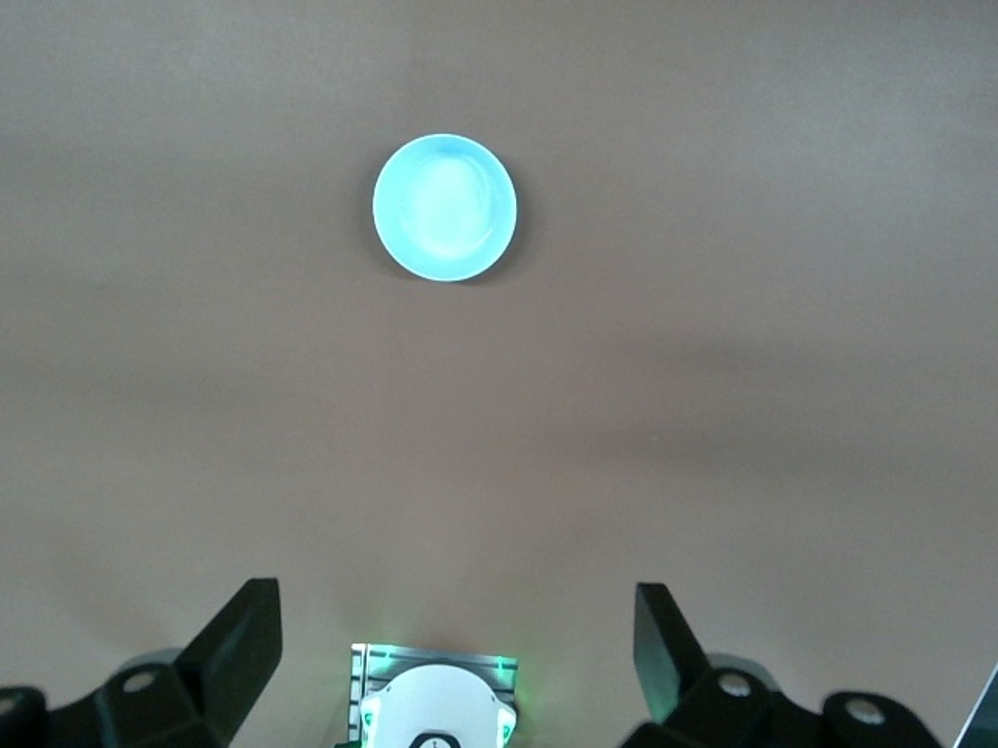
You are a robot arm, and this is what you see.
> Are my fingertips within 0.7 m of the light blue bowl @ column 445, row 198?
yes
